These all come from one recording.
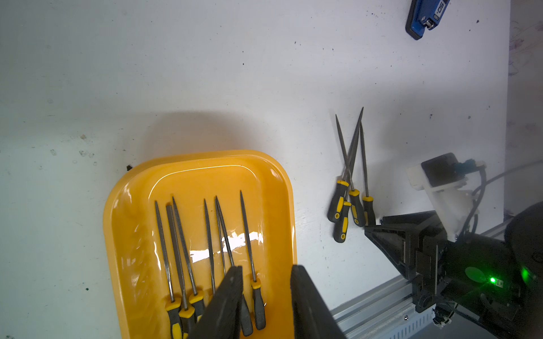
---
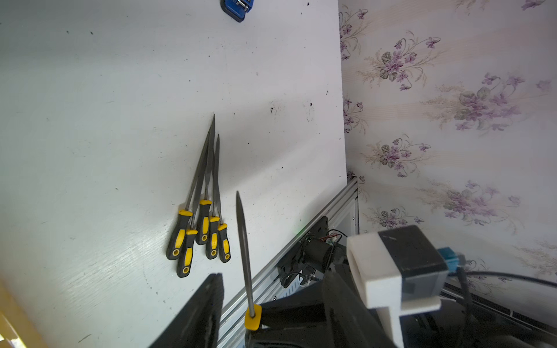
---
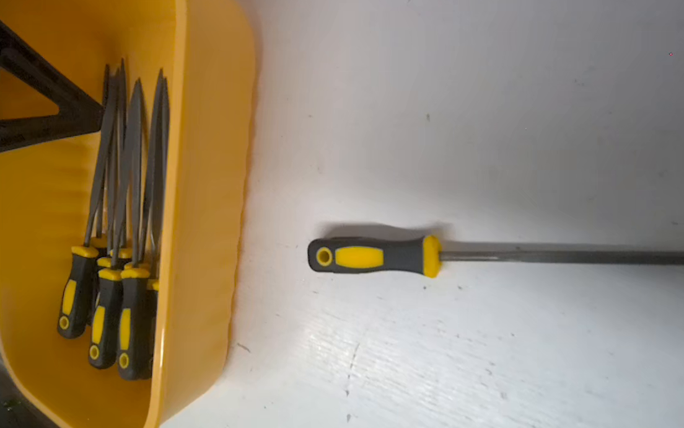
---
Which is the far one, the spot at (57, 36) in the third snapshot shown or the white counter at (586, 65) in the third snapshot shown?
the spot at (57, 36) in the third snapshot shown
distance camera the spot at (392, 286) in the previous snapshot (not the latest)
~4.5in
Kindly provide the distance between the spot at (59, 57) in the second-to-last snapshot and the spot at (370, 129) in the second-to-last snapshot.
~25.8in
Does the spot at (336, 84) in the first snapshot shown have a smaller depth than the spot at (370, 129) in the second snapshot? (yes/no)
yes
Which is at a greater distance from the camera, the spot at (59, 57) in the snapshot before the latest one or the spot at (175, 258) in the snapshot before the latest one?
the spot at (175, 258) in the snapshot before the latest one
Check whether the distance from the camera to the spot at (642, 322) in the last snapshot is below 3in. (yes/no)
no
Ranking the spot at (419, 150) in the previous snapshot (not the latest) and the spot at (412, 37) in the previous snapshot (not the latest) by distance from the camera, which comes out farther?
the spot at (419, 150) in the previous snapshot (not the latest)
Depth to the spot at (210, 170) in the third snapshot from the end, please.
~9.2in
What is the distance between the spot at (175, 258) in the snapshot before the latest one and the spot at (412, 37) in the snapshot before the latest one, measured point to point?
~25.7in
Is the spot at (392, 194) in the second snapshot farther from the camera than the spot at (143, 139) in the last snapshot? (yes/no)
yes
